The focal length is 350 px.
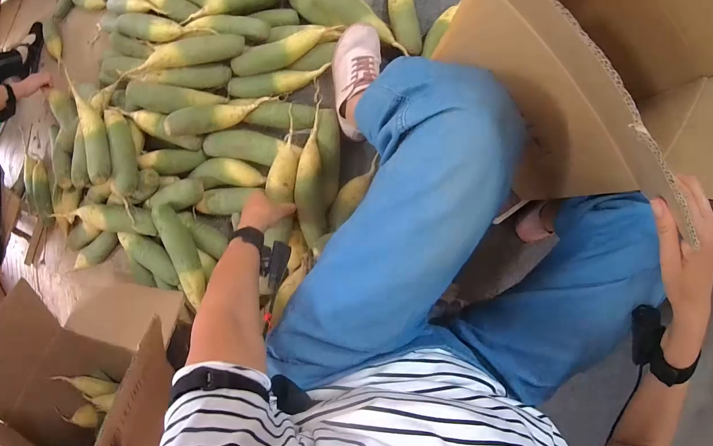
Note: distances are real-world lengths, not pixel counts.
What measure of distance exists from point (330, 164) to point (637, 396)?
619 millimetres

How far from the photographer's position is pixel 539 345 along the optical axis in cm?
35.2

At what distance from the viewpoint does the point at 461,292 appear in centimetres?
73.6

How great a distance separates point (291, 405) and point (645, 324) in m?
0.378

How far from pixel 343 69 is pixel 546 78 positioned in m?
0.404

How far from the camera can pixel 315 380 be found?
1.154ft

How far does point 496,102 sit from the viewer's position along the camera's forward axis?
0.849 feet

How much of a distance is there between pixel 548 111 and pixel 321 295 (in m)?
0.347

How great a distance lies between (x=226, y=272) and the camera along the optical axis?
1.280 ft

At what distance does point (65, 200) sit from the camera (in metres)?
0.650

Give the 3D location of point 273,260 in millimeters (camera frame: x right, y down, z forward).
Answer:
(-120, 56, 502)

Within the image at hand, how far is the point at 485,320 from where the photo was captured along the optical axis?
16.79 inches

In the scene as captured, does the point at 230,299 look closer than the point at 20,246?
Yes

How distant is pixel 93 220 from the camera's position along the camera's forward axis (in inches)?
23.37

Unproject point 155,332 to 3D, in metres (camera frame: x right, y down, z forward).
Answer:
(-0.309, 0.177, 0.464)

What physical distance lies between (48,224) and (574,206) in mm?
1241

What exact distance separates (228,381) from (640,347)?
1.311 ft

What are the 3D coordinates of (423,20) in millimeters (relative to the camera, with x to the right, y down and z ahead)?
(162, -470, 711)

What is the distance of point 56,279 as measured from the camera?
28.64 inches

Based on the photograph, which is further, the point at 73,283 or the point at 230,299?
the point at 73,283
